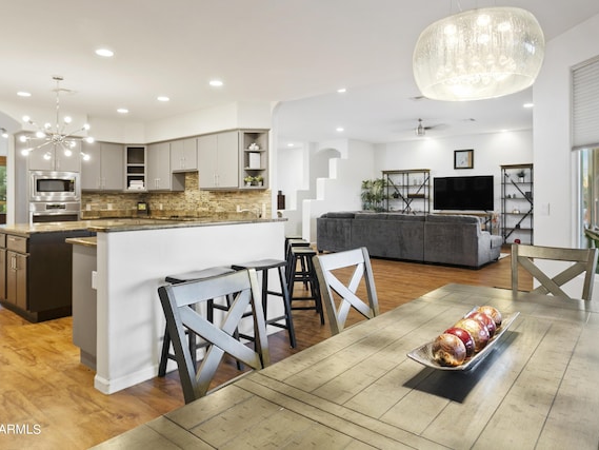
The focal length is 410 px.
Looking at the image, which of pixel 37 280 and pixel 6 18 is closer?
pixel 6 18

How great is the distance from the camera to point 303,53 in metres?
4.07

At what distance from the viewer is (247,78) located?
16.0 ft

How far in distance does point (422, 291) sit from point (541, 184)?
189 centimetres

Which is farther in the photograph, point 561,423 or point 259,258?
point 259,258

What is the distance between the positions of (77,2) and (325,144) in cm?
876

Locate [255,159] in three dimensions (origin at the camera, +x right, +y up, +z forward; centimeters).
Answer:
(-65, 96, 610)

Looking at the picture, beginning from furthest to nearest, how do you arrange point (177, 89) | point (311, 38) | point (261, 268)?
point (177, 89)
point (311, 38)
point (261, 268)

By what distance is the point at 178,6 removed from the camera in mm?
3117

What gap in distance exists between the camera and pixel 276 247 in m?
3.72

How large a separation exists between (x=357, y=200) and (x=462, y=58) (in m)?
9.74

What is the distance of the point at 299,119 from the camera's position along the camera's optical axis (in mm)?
8352

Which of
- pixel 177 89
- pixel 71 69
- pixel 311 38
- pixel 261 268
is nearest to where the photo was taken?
pixel 261 268

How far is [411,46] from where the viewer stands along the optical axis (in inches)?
153

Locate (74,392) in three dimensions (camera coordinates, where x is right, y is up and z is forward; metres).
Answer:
(-1.37, -1.02, 2.53)

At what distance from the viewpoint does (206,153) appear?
649 centimetres

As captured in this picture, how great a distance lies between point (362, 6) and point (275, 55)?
4.09 feet

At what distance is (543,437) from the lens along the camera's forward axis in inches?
33.6

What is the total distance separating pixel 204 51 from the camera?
401 cm

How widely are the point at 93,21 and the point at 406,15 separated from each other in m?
2.51

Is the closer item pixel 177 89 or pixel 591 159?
pixel 591 159

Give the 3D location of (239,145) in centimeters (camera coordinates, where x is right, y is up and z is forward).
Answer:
(-87, 115, 605)

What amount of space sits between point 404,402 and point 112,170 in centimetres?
730
